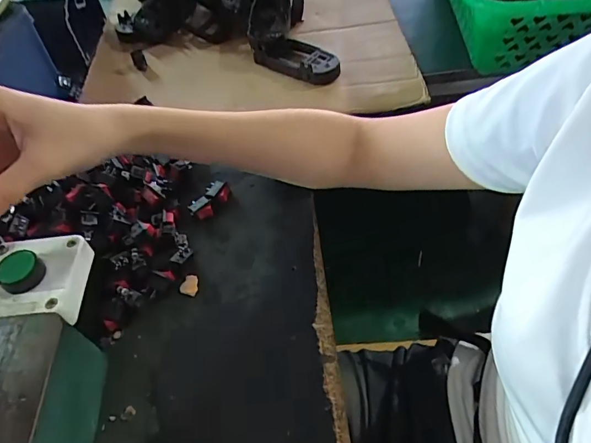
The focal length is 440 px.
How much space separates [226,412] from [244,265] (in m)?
0.11

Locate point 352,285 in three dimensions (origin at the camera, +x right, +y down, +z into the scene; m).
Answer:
(0.134, 0.151, 1.025)

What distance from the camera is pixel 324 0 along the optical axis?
1.829ft

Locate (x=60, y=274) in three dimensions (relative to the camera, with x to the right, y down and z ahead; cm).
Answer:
(-16.2, 3.7, 30.0)

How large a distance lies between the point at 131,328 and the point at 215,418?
0.314 feet

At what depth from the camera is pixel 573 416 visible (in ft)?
0.72

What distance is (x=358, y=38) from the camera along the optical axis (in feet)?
1.77

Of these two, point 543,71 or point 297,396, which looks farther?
point 297,396

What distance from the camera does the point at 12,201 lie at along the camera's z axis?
0.26m

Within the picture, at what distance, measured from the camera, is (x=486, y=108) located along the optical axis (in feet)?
0.93

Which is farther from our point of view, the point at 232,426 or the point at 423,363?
the point at 423,363

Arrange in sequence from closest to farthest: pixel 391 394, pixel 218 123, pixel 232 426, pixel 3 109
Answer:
pixel 3 109 < pixel 232 426 < pixel 218 123 < pixel 391 394

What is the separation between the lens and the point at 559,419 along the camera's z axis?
22.6 cm

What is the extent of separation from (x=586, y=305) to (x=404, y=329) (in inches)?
34.88

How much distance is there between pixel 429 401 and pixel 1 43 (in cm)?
57.3

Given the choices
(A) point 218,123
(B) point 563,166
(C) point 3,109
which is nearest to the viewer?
(B) point 563,166

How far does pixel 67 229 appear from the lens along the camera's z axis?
34.8cm

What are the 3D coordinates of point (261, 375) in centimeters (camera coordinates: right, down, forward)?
(-2.4, 10.7, 30.3)

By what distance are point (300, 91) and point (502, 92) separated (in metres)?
0.25

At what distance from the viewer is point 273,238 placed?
369 millimetres

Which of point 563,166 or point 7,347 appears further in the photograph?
point 7,347

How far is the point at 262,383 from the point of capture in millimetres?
300

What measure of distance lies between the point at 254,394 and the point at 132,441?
0.277 feet
